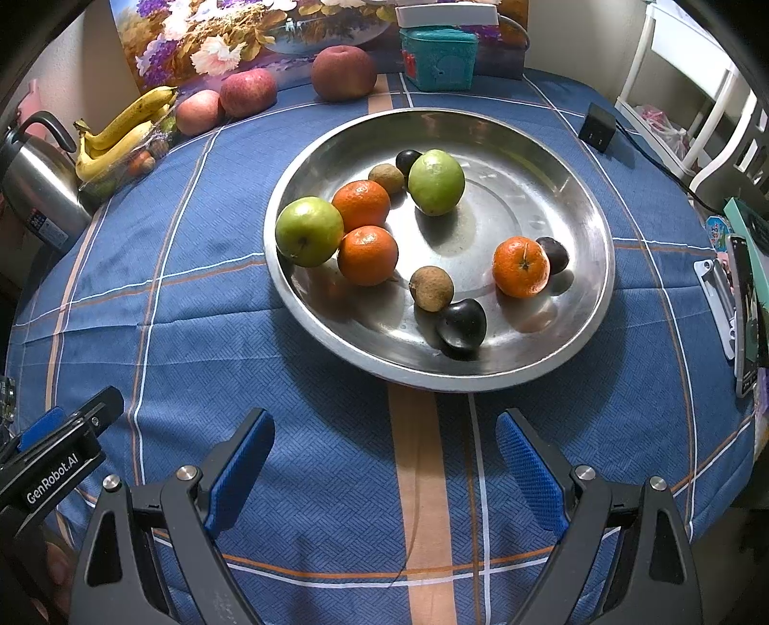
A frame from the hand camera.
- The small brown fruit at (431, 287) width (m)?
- roughly 0.023 m
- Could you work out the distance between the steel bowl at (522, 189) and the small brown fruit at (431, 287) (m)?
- roughly 0.134 m
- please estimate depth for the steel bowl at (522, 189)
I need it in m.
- roughly 0.200 m
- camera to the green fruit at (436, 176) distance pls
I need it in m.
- roughly 0.167 m
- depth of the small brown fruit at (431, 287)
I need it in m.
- roughly 0.154 m
